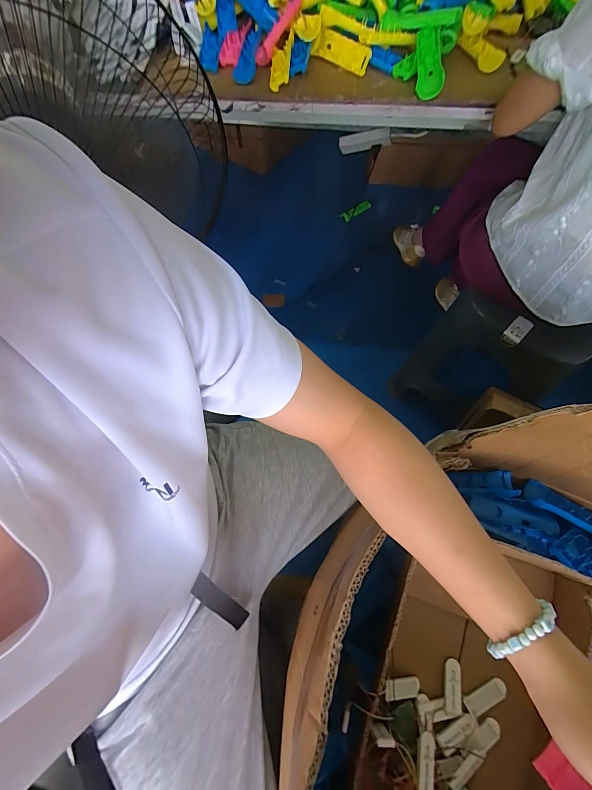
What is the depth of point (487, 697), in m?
0.46
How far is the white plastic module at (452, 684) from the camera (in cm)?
45.8
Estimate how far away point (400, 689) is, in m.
0.45
